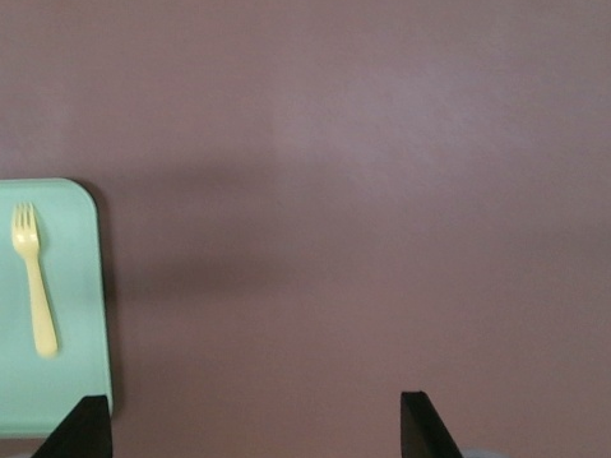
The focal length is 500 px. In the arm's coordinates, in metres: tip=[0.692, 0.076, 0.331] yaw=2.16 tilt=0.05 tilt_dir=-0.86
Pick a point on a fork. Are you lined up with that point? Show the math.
Fork: at (23, 223)
Where the gripper would land: (291, 240)
Offset right in the image ≈ -0.266 m
Offset up in the image ≈ 0.020 m
Image right, in the arm's axes = (cos(yaw), sin(yaw)) = (cos(2.16), sin(2.16)) = (-0.556, 0.831)
Image up, in the arm's axes = (-sin(yaw), cos(yaw)) = (-0.831, -0.556)
Move = offset right · image right + offset up · image up = -0.266 · (-0.556, 0.831) + 0.020 · (-0.831, -0.556) = (0.131, -0.232) m
New position = tip + move = (0.692, 0.076) + (0.131, -0.232) = (0.823, -0.156) m
Length of the move = √(0.131² + (-0.232)²) = 0.266 m
Lined up (within 0.02 m)? 0.266 ≥ 0.02, so no
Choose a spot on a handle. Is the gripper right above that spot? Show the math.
Handle: at (40, 310)
Where the gripper would land: (291, 240)
Offset right in the image ≈ -0.257 m
Offset up in the image ≈ -0.069 m
Image right, in the arm's axes = (cos(yaw), sin(yaw)) = (cos(2.16), sin(2.16)) = (-0.556, 0.831)
Image up, in the arm's axes = (-sin(yaw), cos(yaw)) = (-0.831, -0.556)
Move = offset right · image right + offset up · image up = -0.257 · (-0.556, 0.831) + (-0.069) · (-0.831, -0.556) = (0.200, -0.175) m
New position = tip + move = (0.692, 0.076) + (0.200, -0.175) = (0.892, -0.099) m
Length of the move = √(0.200² + (-0.175)²) = 0.266 m
Lined up (within 0.02 m)? 0.266 ≥ 0.02, so no
